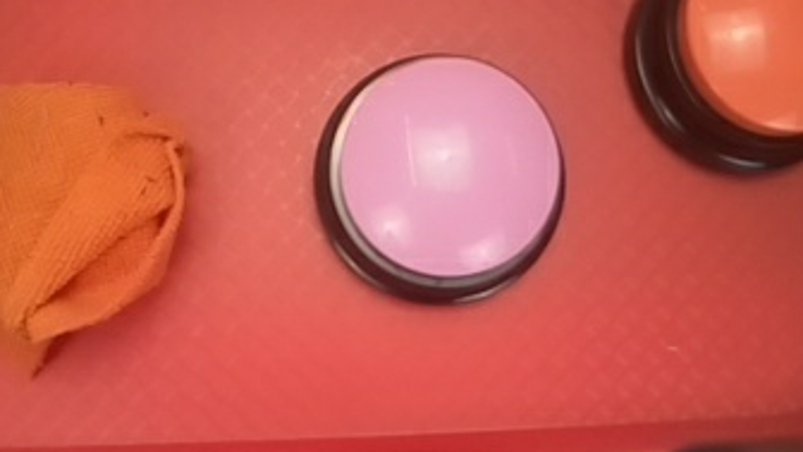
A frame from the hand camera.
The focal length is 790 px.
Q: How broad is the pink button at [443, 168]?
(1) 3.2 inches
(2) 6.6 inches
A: 1
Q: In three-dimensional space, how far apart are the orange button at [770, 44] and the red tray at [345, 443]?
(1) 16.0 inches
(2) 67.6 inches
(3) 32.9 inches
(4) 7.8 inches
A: 4
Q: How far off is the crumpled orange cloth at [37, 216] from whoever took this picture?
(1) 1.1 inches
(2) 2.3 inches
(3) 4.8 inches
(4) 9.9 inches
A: 4
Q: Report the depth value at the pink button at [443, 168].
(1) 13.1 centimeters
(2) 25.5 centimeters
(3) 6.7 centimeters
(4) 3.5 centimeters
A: 2
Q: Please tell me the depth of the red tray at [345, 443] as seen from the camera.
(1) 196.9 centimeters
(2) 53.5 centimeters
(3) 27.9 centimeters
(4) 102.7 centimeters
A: 3
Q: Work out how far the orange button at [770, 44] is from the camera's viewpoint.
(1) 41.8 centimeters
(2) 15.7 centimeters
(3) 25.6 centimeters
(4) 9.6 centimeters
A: 3
